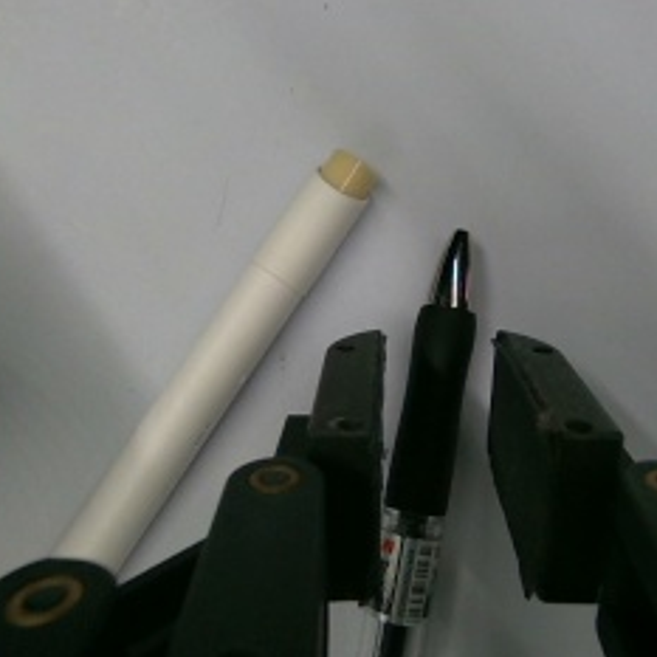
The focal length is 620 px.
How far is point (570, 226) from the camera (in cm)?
12.7
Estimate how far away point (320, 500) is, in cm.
6.6
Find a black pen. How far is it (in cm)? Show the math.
Position in the image: (415, 477)
Endpoints: (397, 449), (453, 457)
Span in pixels = √((453 - 397)² + (457 - 449)²) = 57 px
Physical span ≈ 1.1 cm
Depth = focal length × physical span / span in pixels = 620 × 1.1 / 57 = 12.0 cm
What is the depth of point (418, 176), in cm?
13.1
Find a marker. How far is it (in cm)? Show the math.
Position in the image: (308, 232)
Endpoints: (196, 350), (243, 382)
Span in pixels = √((243 - 196)² + (382 - 350)²) = 57 px
Physical span ≈ 1.1 cm
Depth = focal length × physical span / span in pixels = 620 × 1.1 / 57 = 12.0 cm
